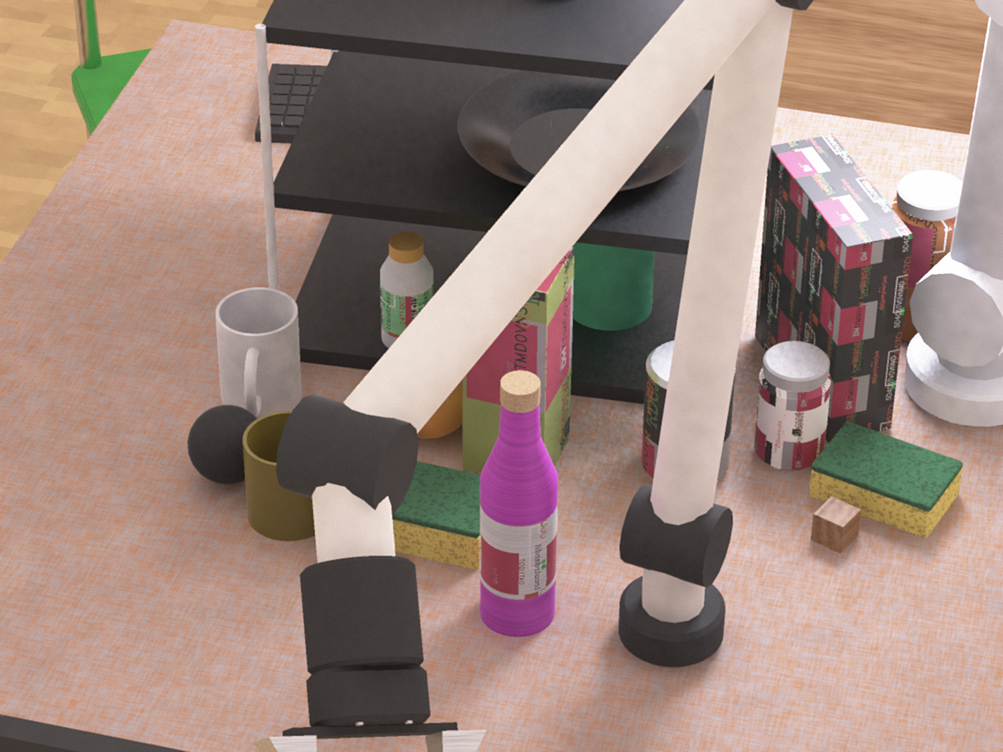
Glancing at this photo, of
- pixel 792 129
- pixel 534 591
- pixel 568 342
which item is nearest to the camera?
pixel 534 591

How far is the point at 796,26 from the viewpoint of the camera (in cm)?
436.8

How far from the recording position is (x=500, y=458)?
2.193 metres

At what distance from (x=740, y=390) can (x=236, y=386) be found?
1.450ft

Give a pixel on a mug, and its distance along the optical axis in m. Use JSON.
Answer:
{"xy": [259, 351], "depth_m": 2.453}

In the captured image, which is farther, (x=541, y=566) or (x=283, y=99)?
(x=283, y=99)

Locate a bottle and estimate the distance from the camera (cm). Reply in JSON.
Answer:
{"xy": [518, 517], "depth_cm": 220.6}

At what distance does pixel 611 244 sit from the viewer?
7.953 feet

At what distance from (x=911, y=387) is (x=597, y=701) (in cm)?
47.5

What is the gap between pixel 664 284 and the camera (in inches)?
103.78

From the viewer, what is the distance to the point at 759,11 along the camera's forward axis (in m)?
2.003

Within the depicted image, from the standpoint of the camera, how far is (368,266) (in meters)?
2.656

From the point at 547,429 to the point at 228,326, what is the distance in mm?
307

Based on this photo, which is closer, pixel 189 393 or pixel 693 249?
pixel 693 249

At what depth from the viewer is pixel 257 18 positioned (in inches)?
185.30

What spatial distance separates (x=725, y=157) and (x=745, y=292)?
0.111 meters

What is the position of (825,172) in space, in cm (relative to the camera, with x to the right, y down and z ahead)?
(27.4, -17.2, 244.1)

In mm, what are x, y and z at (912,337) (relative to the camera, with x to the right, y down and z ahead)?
(367, -35, 2580)

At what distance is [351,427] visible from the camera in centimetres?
179.8
